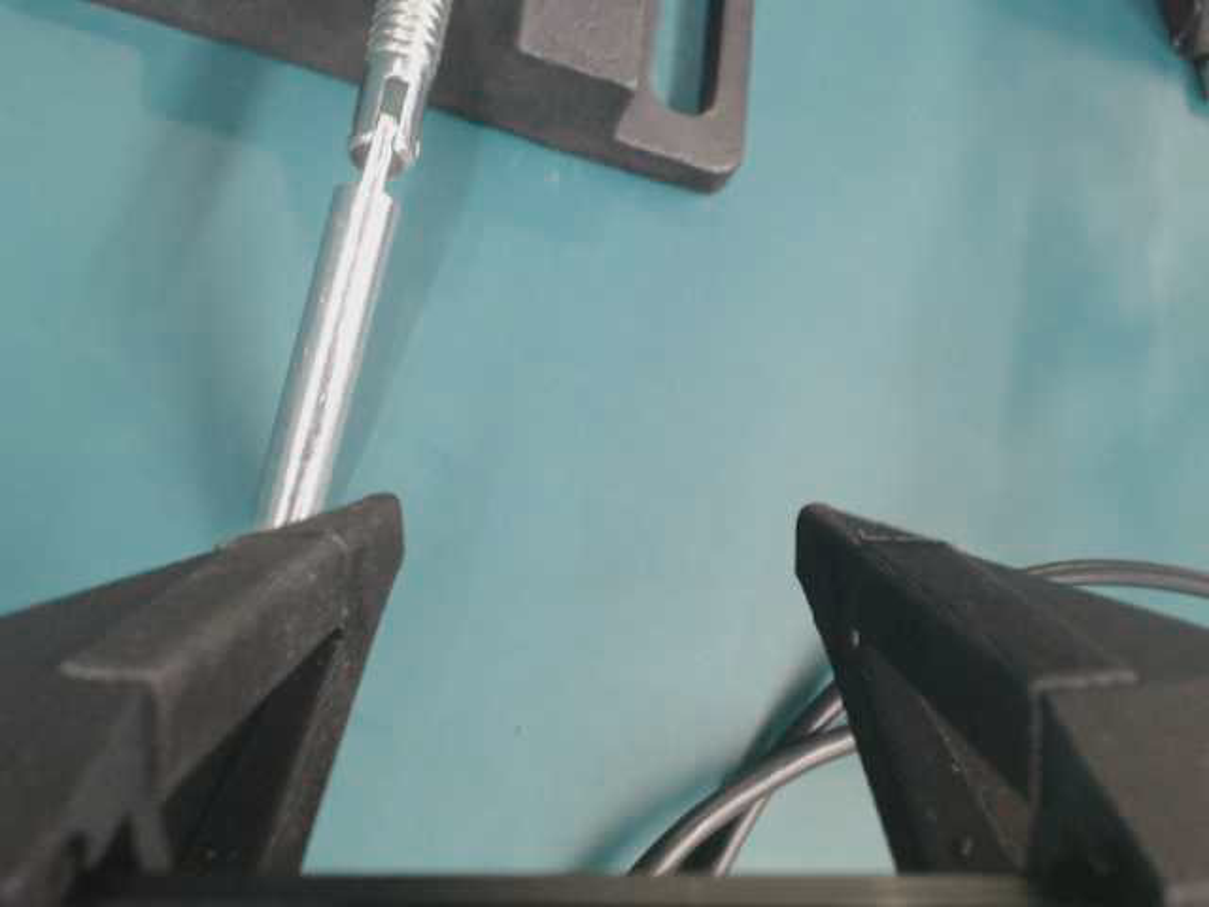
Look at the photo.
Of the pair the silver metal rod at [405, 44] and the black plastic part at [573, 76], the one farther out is the black plastic part.
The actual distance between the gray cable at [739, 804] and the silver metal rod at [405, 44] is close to 14.4 centimeters.
